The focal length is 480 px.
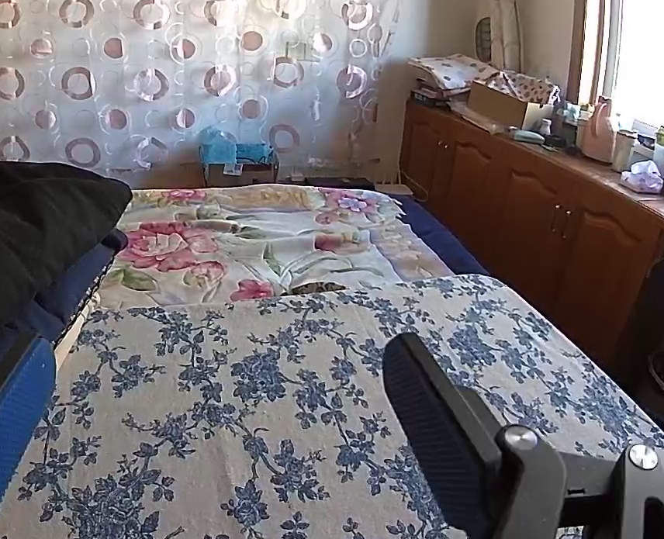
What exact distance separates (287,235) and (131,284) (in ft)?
1.463

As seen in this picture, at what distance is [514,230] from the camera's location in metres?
1.701

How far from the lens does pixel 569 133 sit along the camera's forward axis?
67.47 inches

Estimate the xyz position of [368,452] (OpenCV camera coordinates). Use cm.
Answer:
(3.2, 13.5, 33.8)

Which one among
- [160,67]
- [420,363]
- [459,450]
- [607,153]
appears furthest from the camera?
[160,67]

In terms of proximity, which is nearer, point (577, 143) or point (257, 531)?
point (257, 531)

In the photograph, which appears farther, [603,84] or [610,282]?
[603,84]

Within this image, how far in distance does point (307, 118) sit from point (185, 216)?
3.378ft

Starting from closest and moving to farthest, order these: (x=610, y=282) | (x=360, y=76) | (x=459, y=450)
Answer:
(x=459, y=450), (x=610, y=282), (x=360, y=76)

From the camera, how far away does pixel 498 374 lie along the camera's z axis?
43.4cm

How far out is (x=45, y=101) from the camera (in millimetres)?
1617

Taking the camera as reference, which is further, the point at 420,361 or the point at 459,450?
the point at 420,361

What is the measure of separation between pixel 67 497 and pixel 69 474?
0.020m

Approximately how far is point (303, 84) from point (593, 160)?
126.6 centimetres

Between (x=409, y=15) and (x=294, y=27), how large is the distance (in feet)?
1.938

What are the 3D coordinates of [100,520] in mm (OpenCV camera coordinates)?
(-132, 162, 243)

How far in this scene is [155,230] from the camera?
3.772 ft

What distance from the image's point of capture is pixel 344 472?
31.8cm

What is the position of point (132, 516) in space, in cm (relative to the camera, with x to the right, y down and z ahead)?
(-11.4, 15.9, 25.2)

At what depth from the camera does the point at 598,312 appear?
1.367m

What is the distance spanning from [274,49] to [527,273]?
4.490 ft

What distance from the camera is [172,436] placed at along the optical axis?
12.50 inches

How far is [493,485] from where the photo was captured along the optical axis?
0.244ft
